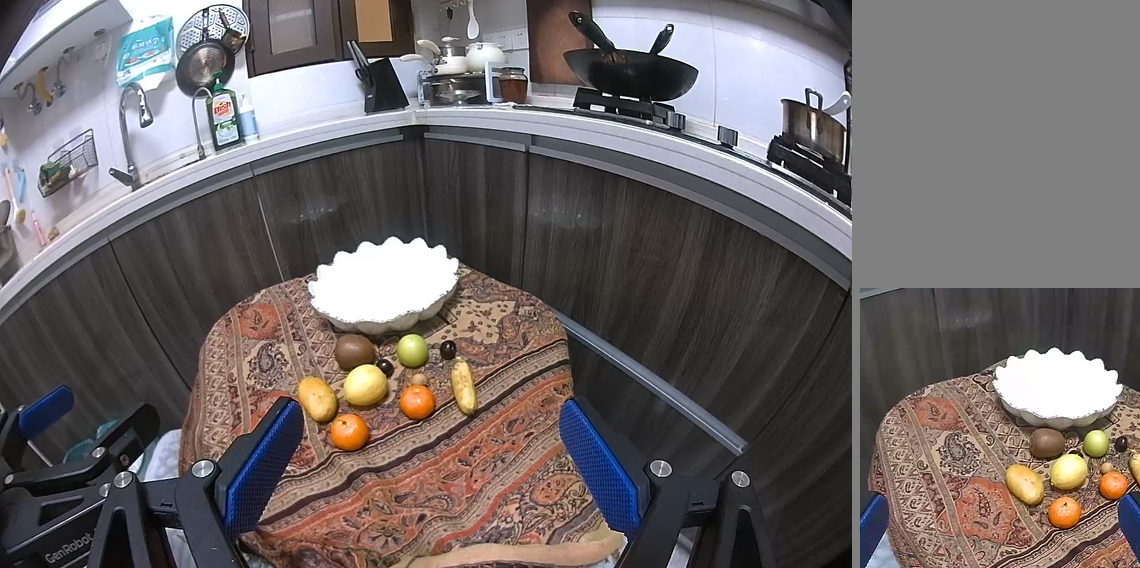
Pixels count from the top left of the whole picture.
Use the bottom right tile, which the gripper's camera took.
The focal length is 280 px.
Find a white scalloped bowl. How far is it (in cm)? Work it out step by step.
Location: (1057, 387)
Opposite edges: (993, 381), (1121, 385)
Apparent size = √((1121 - 993)² + (385 - 381)²) = 128 px
Real size ≈ 28.6 cm
Distance = focal length × real size / apparent size = 280 × 28.6 / 128 = 62.6 cm
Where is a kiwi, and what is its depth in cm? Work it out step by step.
Location: (1047, 443)
Opposite edges: (1029, 443), (1065, 443)
Apparent size = 1065 - 1029 = 36 px
Real size ≈ 6.4 cm
Distance = focal length × real size / apparent size = 280 × 6.4 / 36 = 49.8 cm
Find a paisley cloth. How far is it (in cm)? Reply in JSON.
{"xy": [961, 514], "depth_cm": 40.2}
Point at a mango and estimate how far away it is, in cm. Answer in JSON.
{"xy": [1025, 484], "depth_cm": 41.5}
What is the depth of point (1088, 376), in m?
0.671
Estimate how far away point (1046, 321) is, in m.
0.880
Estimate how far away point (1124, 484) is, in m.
0.403
